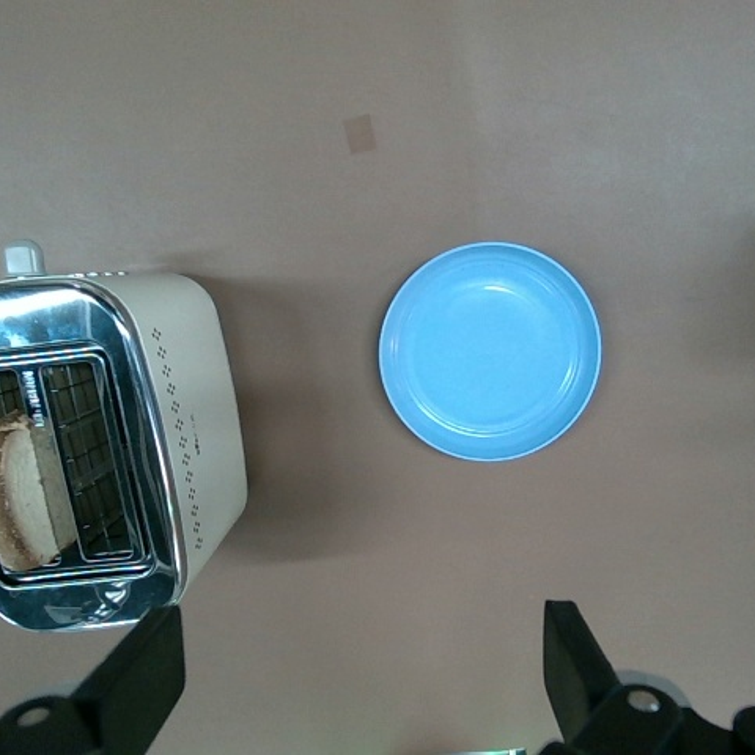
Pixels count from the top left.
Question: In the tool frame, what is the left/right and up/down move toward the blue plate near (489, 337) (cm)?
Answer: right by 8.6 centimetres, up by 7.0 centimetres

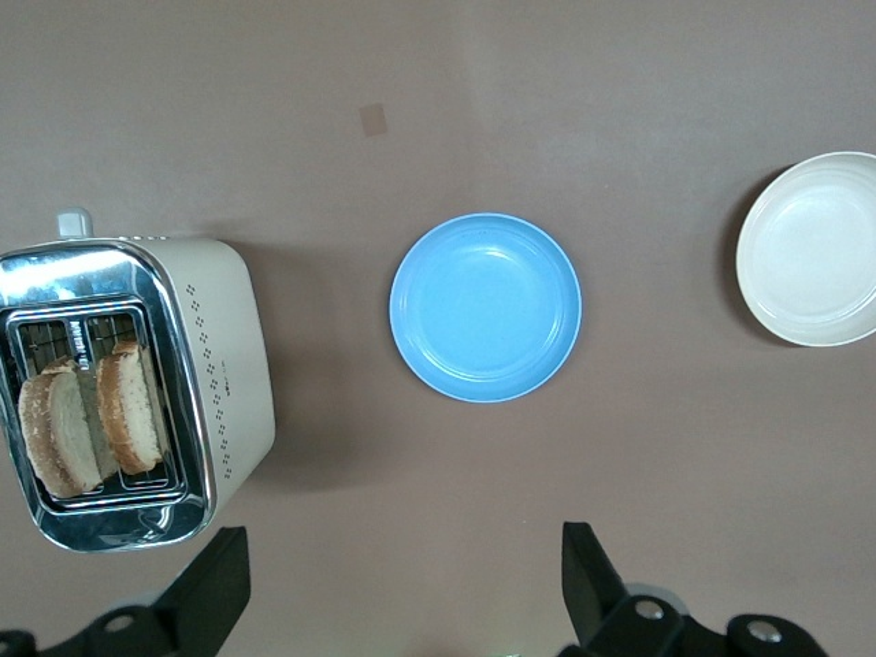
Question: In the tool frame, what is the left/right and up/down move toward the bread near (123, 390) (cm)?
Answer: left by 21.8 centimetres, up by 0.3 centimetres

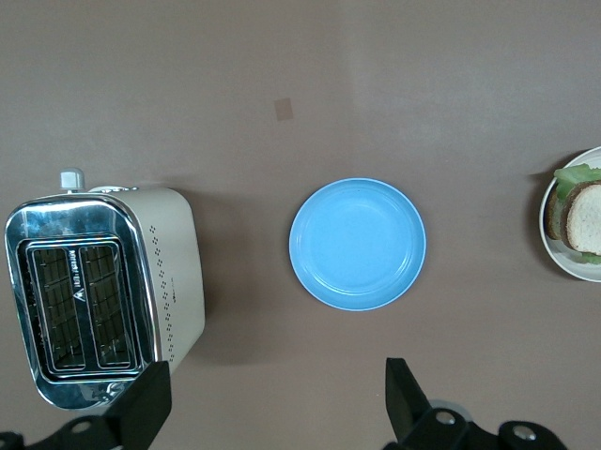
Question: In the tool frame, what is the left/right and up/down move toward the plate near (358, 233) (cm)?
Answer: right by 9.1 centimetres, up by 2.1 centimetres

